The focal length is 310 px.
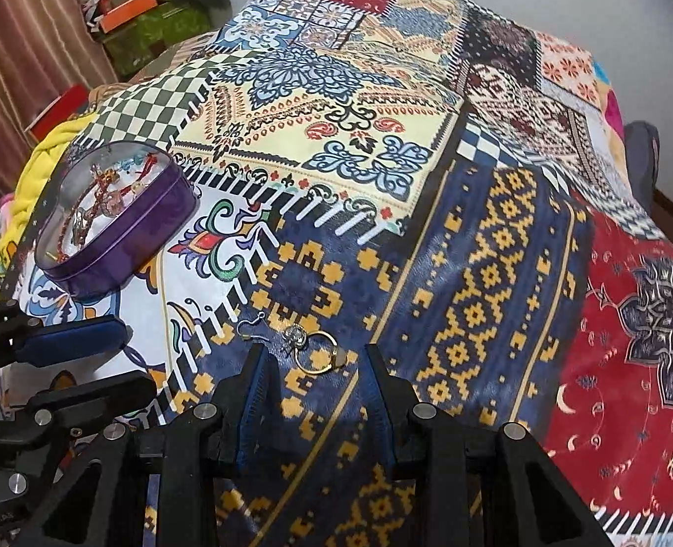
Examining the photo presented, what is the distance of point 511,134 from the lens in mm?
271

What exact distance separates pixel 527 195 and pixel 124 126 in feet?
0.959

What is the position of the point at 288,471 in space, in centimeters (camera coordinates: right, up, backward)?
(-1.7, -7.5, -9.8)

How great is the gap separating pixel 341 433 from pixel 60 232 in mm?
190

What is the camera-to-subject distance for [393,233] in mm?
127

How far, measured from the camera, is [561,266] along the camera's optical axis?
0.115 meters

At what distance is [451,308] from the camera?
4.74 inches

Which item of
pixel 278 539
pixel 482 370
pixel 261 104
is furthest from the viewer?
pixel 261 104

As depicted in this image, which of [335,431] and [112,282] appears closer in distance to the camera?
[335,431]

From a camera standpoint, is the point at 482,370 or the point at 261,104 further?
the point at 261,104

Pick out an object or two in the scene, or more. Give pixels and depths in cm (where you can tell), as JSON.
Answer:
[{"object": "thin wire earring hook", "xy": [251, 323]}, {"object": "patchwork bedspread", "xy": [493, 227], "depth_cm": 12.4}, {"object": "gold ring", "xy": [316, 354]}, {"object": "purple heart-shaped tin", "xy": [120, 242], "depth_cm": 12.3}]

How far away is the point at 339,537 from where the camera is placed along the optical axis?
0.281 feet

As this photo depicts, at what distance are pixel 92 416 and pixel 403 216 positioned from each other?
14.4 centimetres

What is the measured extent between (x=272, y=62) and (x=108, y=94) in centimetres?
83.3

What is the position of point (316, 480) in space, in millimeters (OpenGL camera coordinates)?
(-6, -79, -97)

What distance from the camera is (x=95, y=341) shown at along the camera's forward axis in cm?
10.6

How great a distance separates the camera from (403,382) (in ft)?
0.311

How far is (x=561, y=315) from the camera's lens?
111 millimetres
